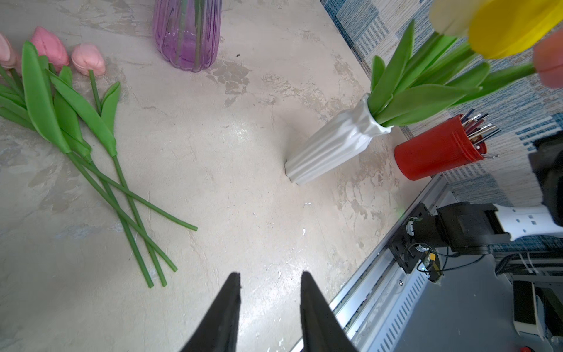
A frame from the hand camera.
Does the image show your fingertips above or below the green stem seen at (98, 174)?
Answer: below
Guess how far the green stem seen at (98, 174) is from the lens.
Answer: 240 millimeters
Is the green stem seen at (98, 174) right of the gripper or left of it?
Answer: left
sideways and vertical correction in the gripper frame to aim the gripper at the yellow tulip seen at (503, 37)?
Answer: 135 millimeters right / 101 millimeters up
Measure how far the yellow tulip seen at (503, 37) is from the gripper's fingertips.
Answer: 183 millimeters
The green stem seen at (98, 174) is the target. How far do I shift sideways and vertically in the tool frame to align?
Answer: 211 millimeters left / 24 millimeters down
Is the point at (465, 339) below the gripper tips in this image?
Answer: yes
